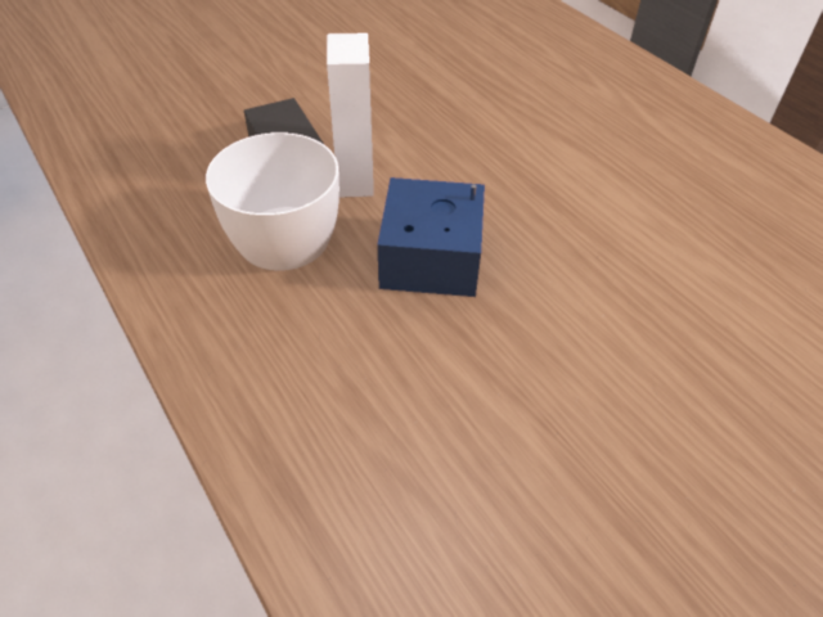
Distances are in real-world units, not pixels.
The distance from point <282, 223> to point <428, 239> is 4.9 in.
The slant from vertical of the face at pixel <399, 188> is 90°.
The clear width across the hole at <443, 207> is 0.9 in.
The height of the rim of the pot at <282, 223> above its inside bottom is 3.1 in.
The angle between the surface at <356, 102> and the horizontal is 90°.
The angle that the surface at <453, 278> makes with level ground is 90°.
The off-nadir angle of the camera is 41°.
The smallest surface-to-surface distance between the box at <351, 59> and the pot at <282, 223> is 0.8 in.
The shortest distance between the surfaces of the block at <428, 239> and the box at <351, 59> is 1.7 in.
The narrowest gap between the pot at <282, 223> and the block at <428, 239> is 1.7 in.
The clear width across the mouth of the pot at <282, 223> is 4.4 in.
